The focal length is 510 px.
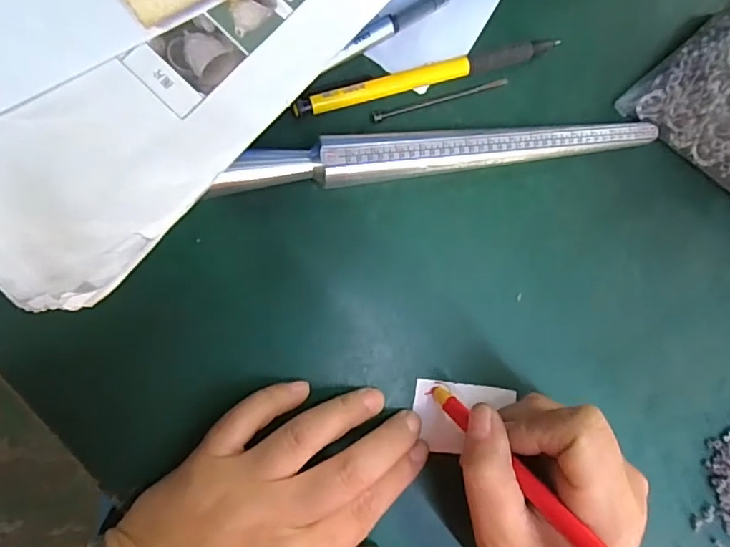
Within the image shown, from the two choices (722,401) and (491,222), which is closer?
(491,222)

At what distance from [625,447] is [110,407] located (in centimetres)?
26.3

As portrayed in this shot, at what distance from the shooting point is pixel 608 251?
0.282 metres

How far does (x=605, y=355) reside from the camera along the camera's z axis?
281mm

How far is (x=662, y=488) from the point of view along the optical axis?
28.3cm

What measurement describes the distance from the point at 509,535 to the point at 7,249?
0.203m

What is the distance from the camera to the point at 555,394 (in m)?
0.270

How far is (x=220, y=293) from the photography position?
0.811 feet

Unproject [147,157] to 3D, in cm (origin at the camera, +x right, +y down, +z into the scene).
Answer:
(-6.4, -3.4, 15.0)

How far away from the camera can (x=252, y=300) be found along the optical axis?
253mm

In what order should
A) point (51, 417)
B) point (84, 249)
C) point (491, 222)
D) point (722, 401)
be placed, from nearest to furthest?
1. point (84, 249)
2. point (51, 417)
3. point (491, 222)
4. point (722, 401)

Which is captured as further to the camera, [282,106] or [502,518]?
[502,518]

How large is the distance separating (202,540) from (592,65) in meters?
0.299

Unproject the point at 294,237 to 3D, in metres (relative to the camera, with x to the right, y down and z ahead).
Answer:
(-0.035, -0.018, 0.255)

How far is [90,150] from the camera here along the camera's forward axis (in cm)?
14.8

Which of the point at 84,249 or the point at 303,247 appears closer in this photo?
the point at 84,249

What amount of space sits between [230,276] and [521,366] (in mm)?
155

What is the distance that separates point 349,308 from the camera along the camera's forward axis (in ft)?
0.855

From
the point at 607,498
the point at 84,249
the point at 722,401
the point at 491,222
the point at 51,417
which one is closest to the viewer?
the point at 84,249

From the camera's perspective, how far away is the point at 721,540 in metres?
0.284

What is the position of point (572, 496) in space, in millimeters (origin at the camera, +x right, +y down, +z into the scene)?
(79, 85, 196)

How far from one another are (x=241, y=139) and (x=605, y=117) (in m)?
0.217

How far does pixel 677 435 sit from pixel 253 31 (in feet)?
0.969
